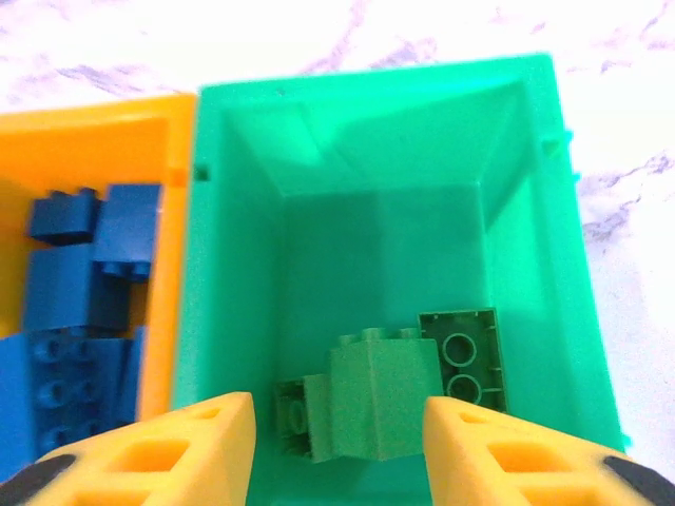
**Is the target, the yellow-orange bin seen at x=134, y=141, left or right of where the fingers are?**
left

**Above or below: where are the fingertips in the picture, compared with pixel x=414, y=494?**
above

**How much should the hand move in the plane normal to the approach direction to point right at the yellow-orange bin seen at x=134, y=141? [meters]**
left 0.082 m and up 0.045 m

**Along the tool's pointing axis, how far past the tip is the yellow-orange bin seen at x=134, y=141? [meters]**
roughly 0.098 m

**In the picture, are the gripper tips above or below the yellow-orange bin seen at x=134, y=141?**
below

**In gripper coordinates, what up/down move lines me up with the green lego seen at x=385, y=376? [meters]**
down 0.025 m

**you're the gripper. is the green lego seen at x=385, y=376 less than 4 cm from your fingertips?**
nope

